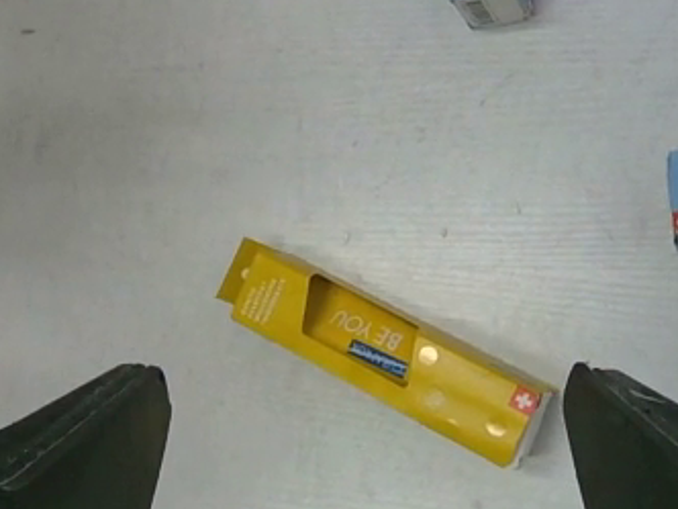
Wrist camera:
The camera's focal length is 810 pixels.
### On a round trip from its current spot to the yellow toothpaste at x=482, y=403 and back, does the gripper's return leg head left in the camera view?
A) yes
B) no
A

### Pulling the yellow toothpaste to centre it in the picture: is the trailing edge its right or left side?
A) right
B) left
A

